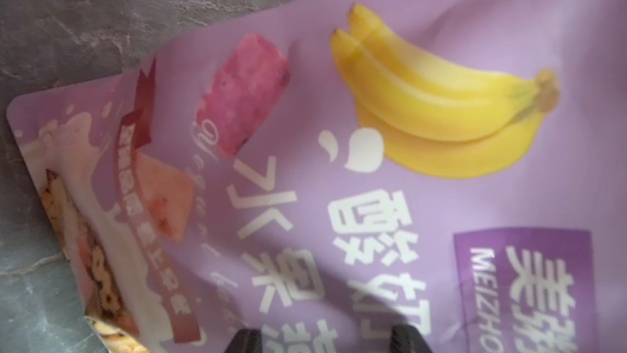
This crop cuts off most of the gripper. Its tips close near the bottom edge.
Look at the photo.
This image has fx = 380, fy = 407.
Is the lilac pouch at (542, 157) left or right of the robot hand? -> Right
